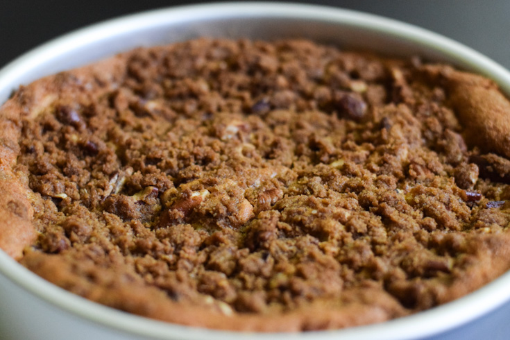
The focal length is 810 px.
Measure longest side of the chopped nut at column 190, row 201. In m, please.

Roughly 0.017 meters.

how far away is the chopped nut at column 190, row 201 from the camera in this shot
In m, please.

It's 0.342 meters away.

